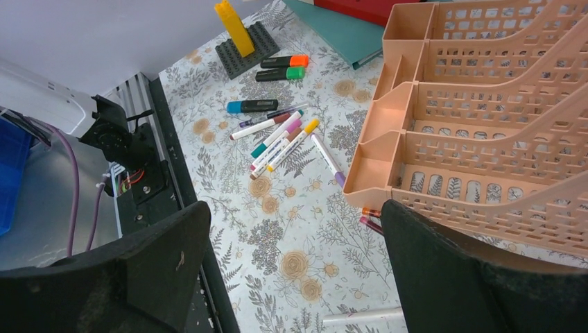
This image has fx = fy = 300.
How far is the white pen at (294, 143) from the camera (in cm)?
52.7
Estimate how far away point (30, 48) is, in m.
0.652
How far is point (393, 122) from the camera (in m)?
0.459
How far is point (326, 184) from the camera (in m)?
0.474
